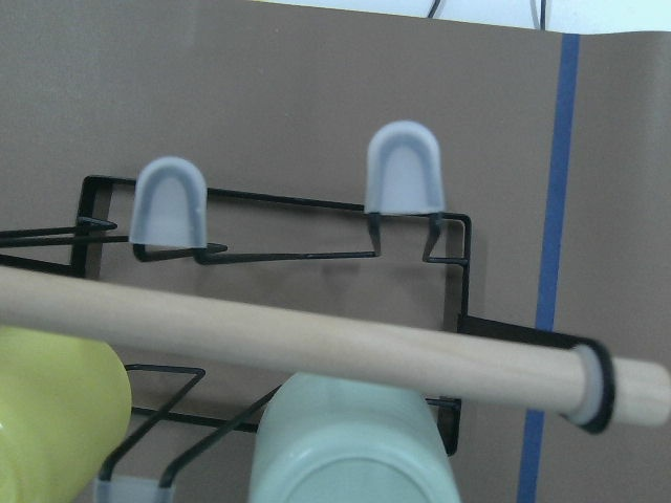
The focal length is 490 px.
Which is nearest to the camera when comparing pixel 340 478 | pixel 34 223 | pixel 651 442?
pixel 340 478

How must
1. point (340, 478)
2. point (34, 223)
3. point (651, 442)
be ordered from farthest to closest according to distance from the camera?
point (34, 223) → point (651, 442) → point (340, 478)

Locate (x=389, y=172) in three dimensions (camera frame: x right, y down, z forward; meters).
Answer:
(0.015, -0.022, 0.131)

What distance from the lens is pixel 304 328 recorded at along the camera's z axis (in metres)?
0.11

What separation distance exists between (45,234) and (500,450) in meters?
0.30

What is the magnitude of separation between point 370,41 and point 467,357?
247 millimetres

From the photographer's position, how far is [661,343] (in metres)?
0.27

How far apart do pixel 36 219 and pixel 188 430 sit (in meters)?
0.16

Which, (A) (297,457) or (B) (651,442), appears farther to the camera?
(B) (651,442)

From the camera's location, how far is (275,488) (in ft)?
0.41

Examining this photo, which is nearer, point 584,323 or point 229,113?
point 584,323

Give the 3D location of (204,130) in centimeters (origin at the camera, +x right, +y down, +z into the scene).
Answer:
(-8.0, -7.6, 30.0)

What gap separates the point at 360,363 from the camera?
0.11m

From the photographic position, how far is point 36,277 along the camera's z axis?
115 mm

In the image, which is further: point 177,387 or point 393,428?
point 177,387

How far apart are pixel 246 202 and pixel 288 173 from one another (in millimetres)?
31

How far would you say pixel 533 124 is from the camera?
11.32 inches

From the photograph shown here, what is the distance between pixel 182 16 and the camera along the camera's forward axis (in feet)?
1.01

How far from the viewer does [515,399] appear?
105 millimetres

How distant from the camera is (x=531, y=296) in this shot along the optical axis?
279 millimetres

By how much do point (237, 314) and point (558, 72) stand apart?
26.7 centimetres

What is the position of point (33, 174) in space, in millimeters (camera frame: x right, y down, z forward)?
(-189, -50, 304)

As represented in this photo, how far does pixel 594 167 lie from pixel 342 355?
0.24 meters
